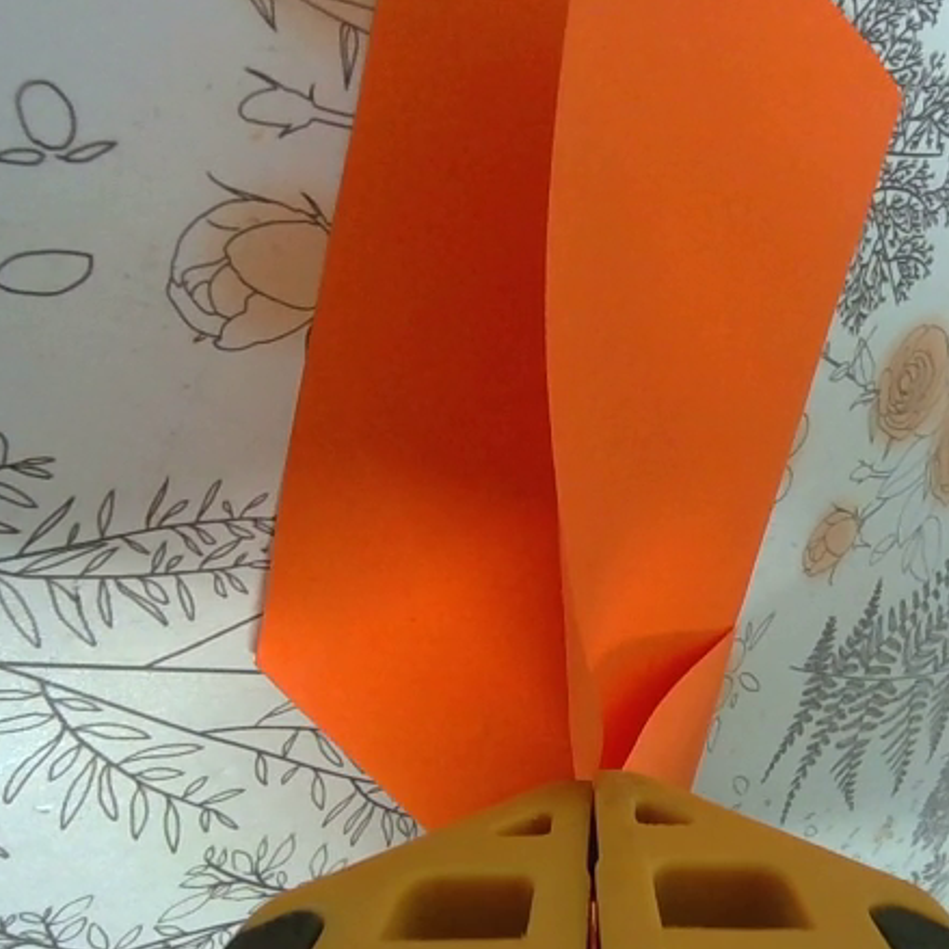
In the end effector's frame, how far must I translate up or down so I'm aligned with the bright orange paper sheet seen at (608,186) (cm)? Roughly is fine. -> Up 6 cm.
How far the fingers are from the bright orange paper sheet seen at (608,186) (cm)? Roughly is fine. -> 8 cm.
